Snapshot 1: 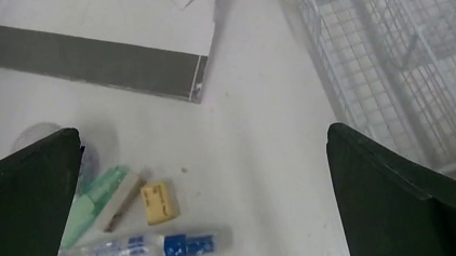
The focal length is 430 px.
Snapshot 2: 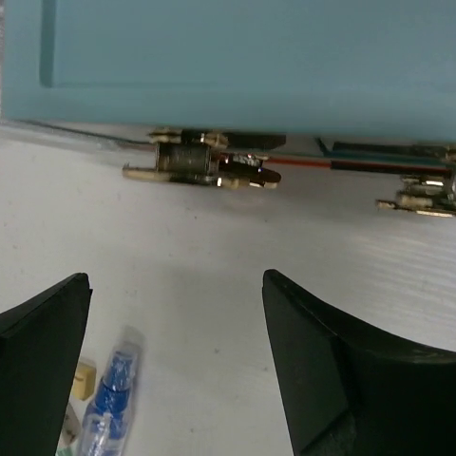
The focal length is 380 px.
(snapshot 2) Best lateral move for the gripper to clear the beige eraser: right.
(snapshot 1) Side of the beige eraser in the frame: left.
